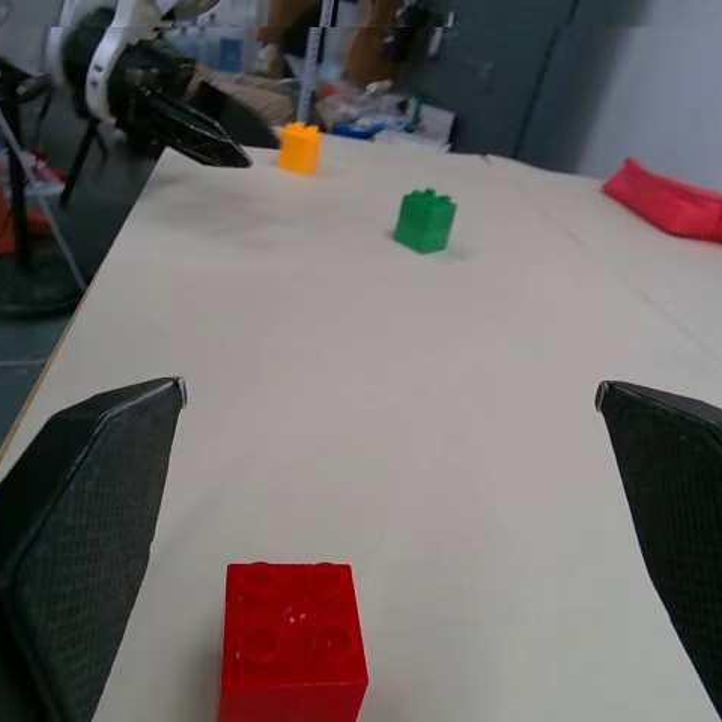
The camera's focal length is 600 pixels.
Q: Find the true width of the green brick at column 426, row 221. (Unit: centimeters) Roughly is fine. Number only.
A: 4
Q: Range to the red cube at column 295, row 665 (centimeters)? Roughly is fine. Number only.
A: 12
